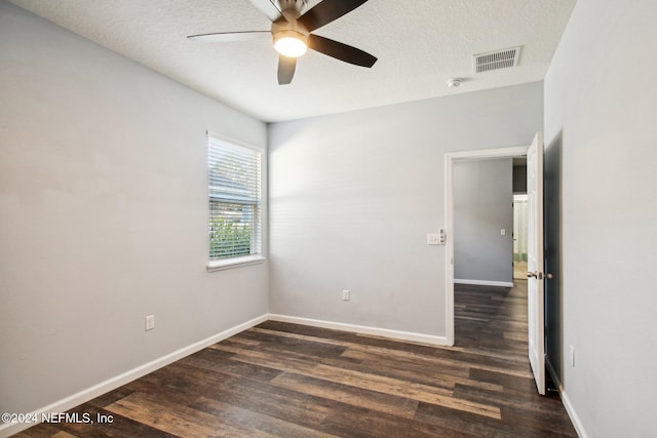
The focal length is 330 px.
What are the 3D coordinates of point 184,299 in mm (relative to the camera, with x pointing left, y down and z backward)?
(1412, 784, -3217)

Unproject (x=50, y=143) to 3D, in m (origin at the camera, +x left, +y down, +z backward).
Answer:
(1.89, -0.52, -2.23)

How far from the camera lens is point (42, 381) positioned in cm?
217

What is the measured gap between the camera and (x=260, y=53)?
8.60 feet

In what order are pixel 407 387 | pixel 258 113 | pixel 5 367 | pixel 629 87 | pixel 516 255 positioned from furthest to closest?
pixel 516 255, pixel 258 113, pixel 407 387, pixel 5 367, pixel 629 87

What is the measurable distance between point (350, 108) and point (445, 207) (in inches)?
62.6

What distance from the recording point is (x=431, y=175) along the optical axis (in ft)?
11.7

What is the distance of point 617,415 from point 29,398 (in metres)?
3.27

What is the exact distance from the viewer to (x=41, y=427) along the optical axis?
2.10 m

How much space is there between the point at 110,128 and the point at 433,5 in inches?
98.8

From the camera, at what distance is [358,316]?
3.94m

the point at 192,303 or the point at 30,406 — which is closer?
the point at 30,406

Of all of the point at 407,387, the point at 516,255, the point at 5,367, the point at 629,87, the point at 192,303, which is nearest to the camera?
the point at 629,87

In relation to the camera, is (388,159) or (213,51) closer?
(213,51)

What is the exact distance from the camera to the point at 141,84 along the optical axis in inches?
111

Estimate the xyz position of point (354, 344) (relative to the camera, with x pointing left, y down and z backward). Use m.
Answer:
(-0.28, 1.35, -3.54)

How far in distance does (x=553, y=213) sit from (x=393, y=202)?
1558 mm

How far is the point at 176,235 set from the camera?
10.3ft

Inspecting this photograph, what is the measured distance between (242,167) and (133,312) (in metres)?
2.01

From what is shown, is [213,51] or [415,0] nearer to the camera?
[415,0]

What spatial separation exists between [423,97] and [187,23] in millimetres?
2402

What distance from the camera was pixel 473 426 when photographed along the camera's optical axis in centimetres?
208

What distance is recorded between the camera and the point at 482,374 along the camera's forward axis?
279 centimetres
